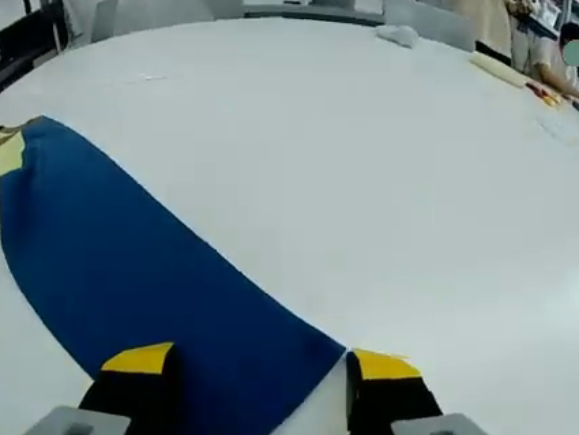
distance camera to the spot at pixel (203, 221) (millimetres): 171
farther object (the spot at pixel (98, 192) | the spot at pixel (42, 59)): spot at pixel (42, 59)
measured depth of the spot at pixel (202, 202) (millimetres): 183
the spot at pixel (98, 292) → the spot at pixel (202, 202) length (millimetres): 88
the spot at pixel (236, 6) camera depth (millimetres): 1472
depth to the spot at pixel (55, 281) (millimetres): 126
